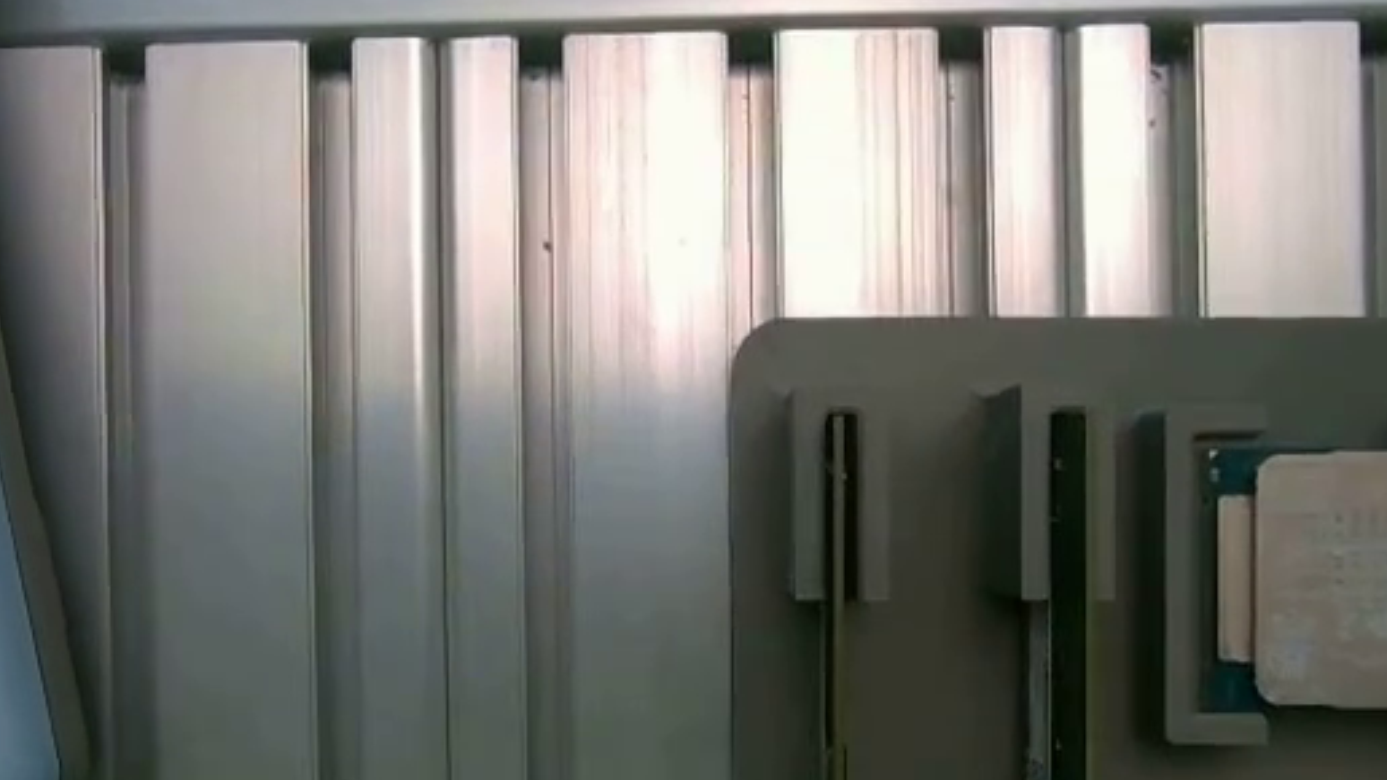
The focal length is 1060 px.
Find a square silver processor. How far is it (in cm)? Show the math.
Location: (1358, 555)
Opposite edges: (1361, 453), (1361, 708)
Span in pixels = 708 - 453 = 255 px
True span: about 4.3 cm
Distance from the camera = focal length * true span / span in pixels = 1060 * 4.3 / 255 = 17.9 cm
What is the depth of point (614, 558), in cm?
19.8
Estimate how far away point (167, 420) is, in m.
0.199
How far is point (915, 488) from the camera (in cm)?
19.0
